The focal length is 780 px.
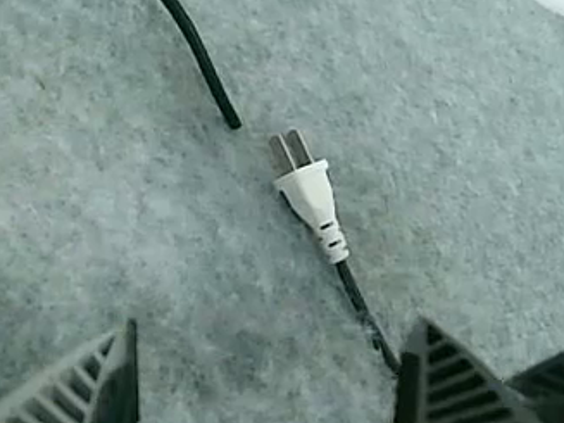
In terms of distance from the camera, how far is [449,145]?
12.12 inches

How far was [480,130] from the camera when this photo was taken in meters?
0.329

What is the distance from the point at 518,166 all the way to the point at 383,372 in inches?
5.58

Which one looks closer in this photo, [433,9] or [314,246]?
[314,246]

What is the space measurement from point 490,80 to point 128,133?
20.4 cm

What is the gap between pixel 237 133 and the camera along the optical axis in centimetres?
22.2

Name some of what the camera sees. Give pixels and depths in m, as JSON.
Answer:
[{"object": "loose plug", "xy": [304, 185], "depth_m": 0.223}]

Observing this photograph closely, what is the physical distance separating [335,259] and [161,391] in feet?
0.248

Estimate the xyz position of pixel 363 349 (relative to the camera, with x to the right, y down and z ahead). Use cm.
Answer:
(2.4, 4.1, 23.7)

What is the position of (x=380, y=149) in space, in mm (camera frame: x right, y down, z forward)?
(34, -21, 273)

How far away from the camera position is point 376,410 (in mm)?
234

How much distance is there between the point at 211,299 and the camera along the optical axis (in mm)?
196

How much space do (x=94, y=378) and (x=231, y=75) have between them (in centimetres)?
13.6

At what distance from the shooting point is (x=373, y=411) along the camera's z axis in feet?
0.763

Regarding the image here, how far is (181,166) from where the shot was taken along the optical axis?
20.3cm

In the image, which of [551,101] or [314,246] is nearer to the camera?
[314,246]

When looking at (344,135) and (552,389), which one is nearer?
(552,389)

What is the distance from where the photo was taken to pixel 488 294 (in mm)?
301
